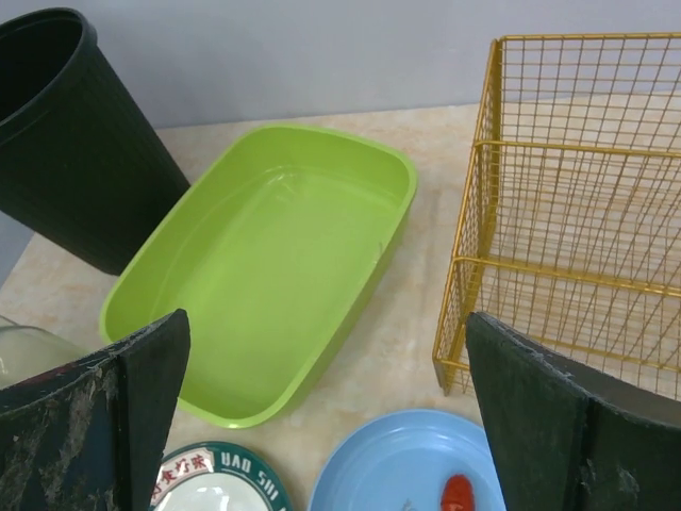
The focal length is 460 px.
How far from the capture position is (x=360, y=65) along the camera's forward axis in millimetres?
640

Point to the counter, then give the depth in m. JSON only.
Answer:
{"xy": [409, 309], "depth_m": 0.510}

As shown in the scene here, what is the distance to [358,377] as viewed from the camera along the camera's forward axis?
484 millimetres

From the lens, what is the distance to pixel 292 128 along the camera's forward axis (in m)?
0.61

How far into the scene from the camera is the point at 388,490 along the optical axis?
41.4cm

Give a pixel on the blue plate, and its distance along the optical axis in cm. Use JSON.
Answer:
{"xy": [399, 468], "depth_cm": 42.0}

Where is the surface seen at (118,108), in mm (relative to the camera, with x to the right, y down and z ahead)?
(-251, -166, 517)

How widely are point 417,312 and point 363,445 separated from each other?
0.15 meters

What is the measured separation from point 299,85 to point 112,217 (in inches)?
12.95

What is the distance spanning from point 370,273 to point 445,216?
15.9 centimetres

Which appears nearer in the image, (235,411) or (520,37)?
(520,37)

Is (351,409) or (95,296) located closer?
(351,409)

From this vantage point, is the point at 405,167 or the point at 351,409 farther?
the point at 405,167

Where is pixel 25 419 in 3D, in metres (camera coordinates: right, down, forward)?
(-0.048, 0.025, 0.069)

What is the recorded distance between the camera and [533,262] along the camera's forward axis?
0.50 meters

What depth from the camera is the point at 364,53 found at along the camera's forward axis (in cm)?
62.2

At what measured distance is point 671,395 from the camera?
396 millimetres

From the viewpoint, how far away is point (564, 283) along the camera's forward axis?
47.4 centimetres

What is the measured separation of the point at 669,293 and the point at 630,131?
333 mm
